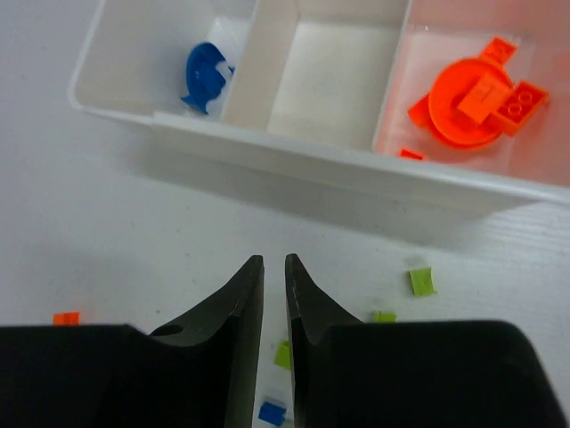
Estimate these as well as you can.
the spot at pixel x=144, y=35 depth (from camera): 23.6 centimeters
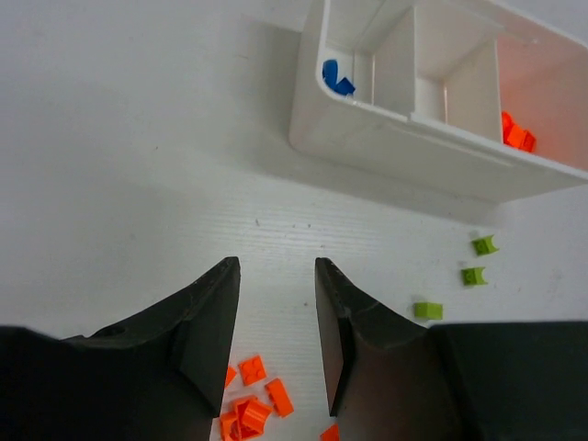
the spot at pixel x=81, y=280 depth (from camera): 23.1 centimeters
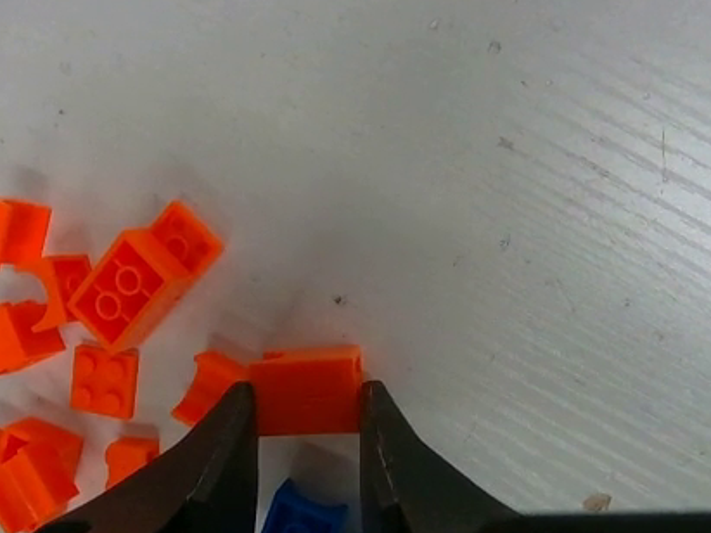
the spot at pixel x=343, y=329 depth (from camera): 15.3 centimeters
